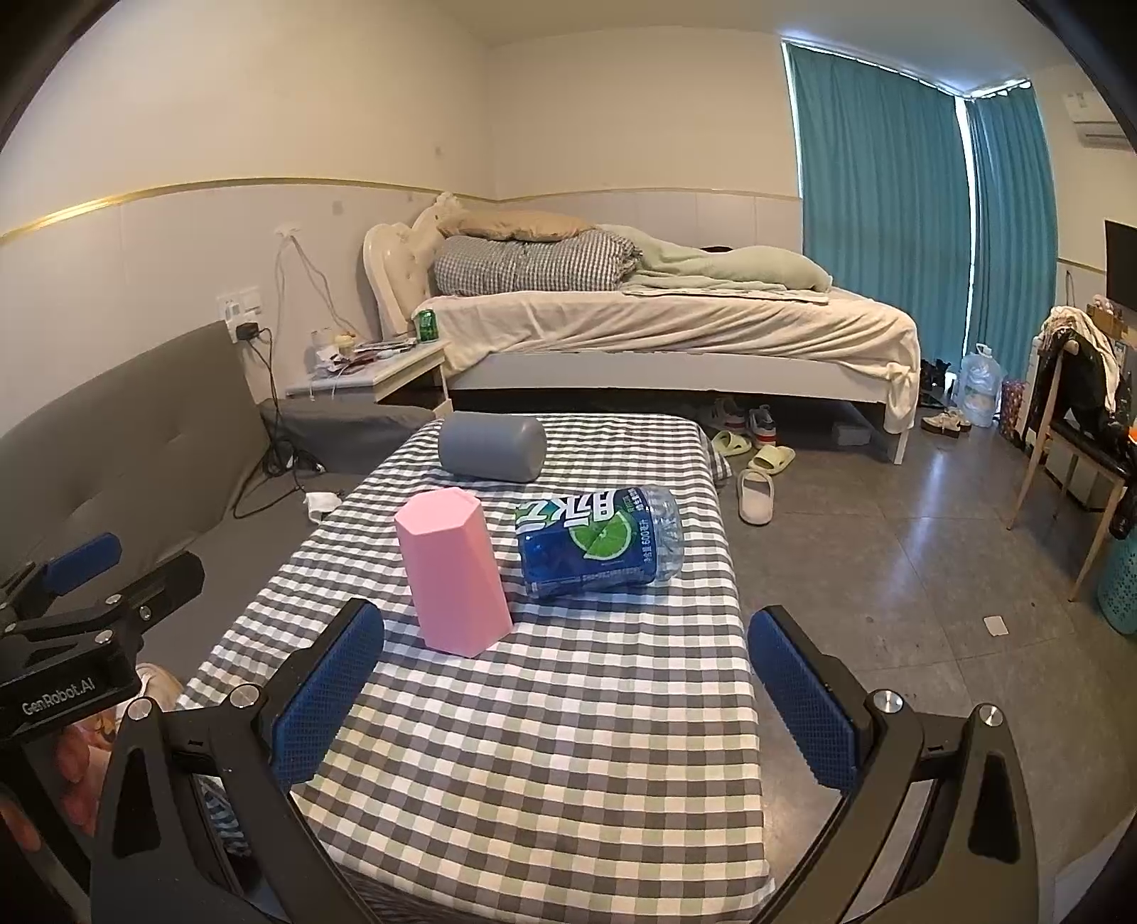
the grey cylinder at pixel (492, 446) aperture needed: 0.069 m
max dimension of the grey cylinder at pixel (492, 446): 0.117 m
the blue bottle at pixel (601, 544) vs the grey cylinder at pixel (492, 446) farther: the grey cylinder
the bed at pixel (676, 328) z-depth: 1.420 m
